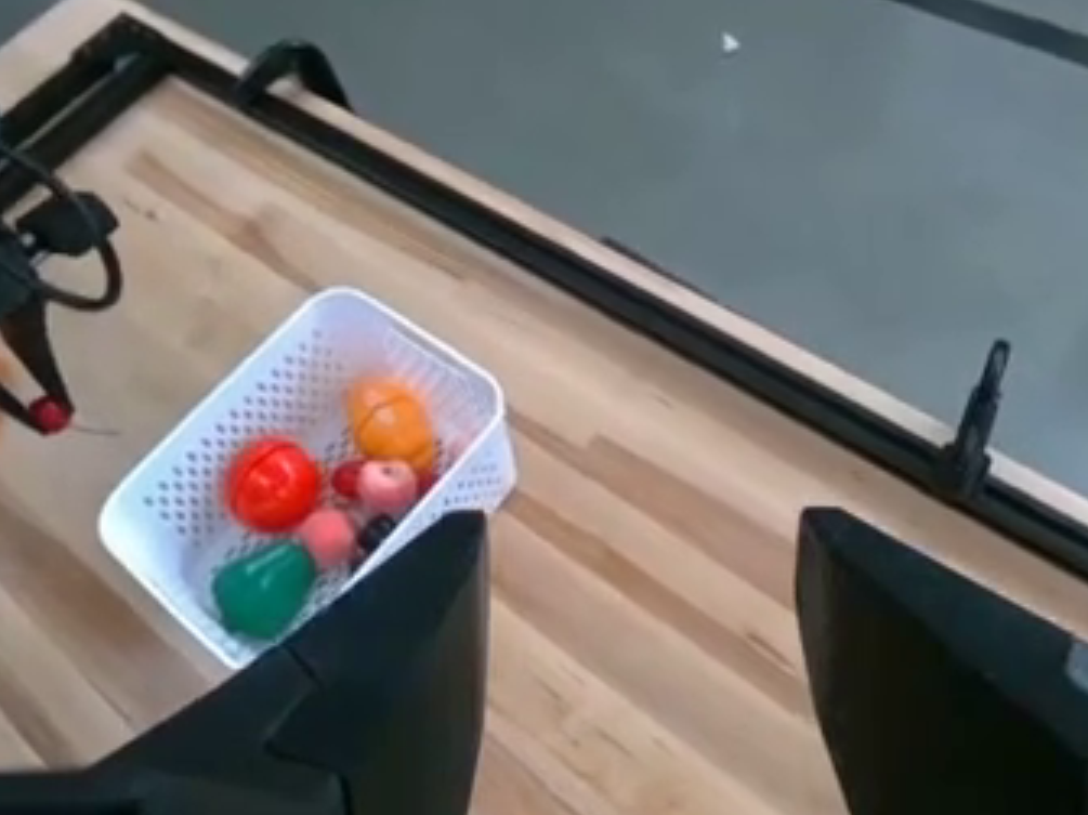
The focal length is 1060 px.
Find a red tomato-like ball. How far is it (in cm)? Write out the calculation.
Position in the image: (271, 482)
Endpoints: (228, 485), (319, 485)
Apparent size = 319 − 228 = 91 px
Actual size ≈ 5.1 cm
Depth = focal length × actual size / apparent size = 1060 × 5.1 / 91 = 59.4 cm
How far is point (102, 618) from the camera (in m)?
0.619
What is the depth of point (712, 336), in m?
0.646
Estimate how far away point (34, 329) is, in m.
0.595
